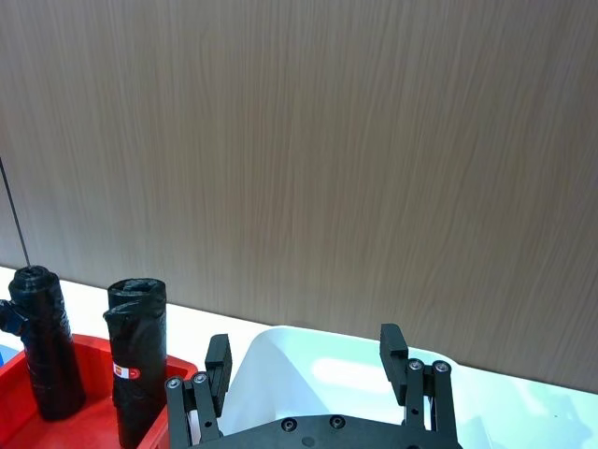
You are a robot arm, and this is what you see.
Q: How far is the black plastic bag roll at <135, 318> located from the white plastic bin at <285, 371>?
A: 15.5 centimetres
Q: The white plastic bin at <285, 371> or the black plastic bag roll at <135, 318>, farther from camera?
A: The white plastic bin
